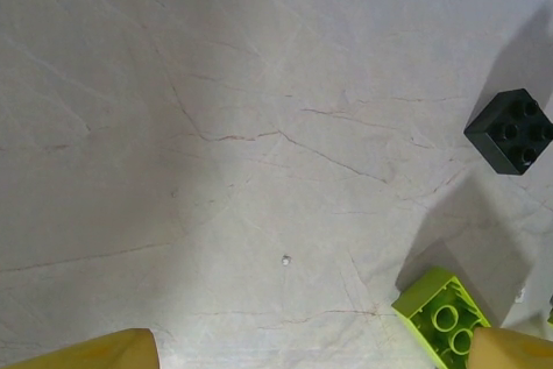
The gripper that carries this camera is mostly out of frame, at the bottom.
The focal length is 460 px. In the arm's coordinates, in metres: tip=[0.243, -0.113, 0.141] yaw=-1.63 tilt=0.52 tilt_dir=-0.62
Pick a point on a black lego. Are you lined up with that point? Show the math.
Black lego: pixel (511, 130)
Spot straight below the gripper: (233, 251)
Offset right in the picture ~ 0.132 m
Offset up in the picture ~ 0.056 m
Picture right, in the arm's axes = (cos(yaw), sin(yaw)) = (cos(-1.63), sin(-1.63)) = (-0.059, -0.998)
Picture up, in the arm's axes = (-sin(yaw), cos(yaw)) = (0.998, -0.059)
Move = offset right * picture right + offset up * picture up = 0.132 * (-0.059, -0.998) + 0.056 * (0.998, -0.059) = (0.048, -0.135) m
Target = tip + move = (0.243, -0.113) + (0.048, -0.135) = (0.291, -0.248) m
Length of the move = sqrt(0.048**2 + (-0.135)**2) = 0.143 m
Lined up (within 0.02 m)? 0.143 >= 0.02, so no
